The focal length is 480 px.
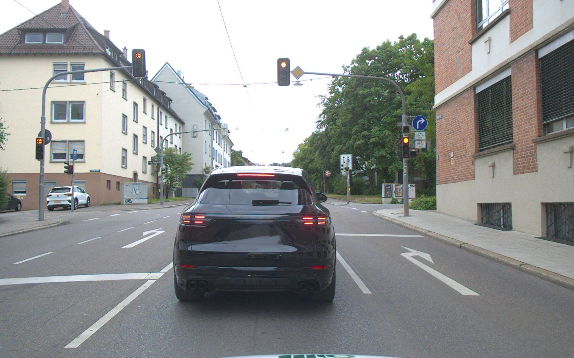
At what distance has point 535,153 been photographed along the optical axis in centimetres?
1242

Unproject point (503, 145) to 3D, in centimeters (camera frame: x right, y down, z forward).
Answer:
(640, -90, 1461)

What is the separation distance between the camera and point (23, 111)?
36.9 meters

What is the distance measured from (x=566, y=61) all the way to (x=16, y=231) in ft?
53.9

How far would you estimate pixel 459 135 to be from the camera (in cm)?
1760

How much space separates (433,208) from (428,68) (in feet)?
24.1

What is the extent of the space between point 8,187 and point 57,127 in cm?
2030

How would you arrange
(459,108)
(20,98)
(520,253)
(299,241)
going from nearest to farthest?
(299,241) → (520,253) → (459,108) → (20,98)

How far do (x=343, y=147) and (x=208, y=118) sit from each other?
33.6 metres

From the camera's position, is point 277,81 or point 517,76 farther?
point 277,81

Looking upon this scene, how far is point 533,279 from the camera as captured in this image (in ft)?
25.4

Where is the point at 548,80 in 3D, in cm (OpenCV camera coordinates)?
(641, -228, 1206)

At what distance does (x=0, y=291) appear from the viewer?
693cm

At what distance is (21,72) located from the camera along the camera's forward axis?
37008 millimetres

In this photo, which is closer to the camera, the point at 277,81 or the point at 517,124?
the point at 517,124

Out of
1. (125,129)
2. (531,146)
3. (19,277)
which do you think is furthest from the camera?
(125,129)

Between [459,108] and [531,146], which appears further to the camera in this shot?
[459,108]

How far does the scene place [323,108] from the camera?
2153 inches

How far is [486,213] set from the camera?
15.8 metres

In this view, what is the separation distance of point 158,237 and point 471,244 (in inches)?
312

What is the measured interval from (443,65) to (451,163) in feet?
12.4

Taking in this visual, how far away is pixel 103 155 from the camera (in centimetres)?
3722

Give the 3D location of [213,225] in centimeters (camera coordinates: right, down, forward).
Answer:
(-87, 52, 534)
